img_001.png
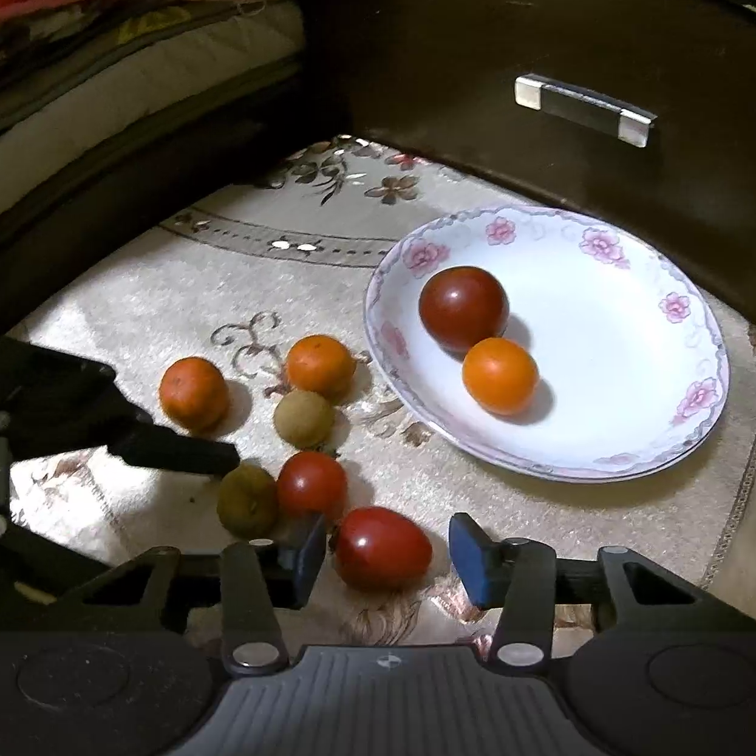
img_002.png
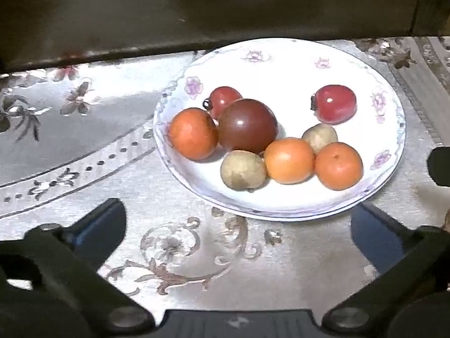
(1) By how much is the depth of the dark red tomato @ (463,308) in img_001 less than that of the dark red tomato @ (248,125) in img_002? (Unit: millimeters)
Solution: 54 millimeters
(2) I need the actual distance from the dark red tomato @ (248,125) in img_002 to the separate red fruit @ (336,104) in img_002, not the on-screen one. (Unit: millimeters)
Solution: ~73 millimeters
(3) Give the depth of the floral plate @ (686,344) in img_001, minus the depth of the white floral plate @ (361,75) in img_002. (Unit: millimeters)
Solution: -101 millimeters
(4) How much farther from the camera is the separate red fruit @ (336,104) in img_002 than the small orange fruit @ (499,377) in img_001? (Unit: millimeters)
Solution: 95 millimeters
